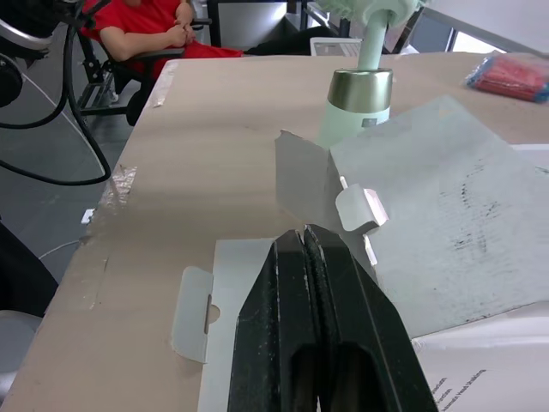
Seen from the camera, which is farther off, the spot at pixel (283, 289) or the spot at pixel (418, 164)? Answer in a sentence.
The spot at pixel (418, 164) is the farther one.
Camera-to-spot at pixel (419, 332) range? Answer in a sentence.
The camera is 0.121 metres from the spot at pixel (419, 332).
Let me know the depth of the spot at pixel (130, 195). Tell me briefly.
Estimated at 0.319 metres.
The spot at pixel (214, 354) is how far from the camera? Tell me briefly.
0.197 metres from the camera.
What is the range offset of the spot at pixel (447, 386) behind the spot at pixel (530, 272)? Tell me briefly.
About 0.022 metres.
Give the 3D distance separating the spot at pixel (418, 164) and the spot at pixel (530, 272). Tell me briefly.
About 0.089 metres.
